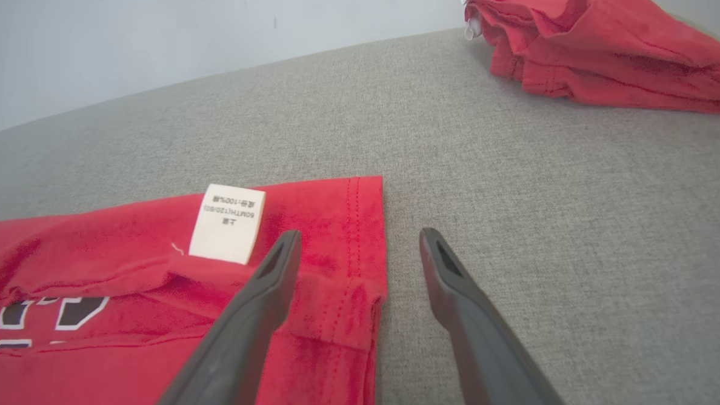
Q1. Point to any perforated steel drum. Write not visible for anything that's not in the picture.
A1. not visible

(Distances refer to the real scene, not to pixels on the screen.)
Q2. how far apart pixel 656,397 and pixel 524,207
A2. Roughly 9.1 cm

